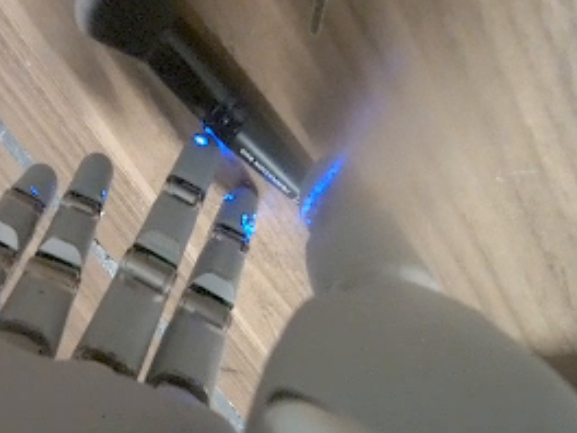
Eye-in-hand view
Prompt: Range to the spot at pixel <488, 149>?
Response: 149 mm

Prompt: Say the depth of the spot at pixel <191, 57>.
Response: 149 mm

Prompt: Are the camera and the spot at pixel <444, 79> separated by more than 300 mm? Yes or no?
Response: no

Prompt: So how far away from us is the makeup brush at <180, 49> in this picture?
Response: 149 mm

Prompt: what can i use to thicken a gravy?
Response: flour or a cornstarch slurry

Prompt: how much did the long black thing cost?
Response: i can't tell its price from a photo.

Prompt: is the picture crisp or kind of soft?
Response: kind of soft and blurry

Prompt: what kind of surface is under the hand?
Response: it looks like a light brown wood-grain surface.

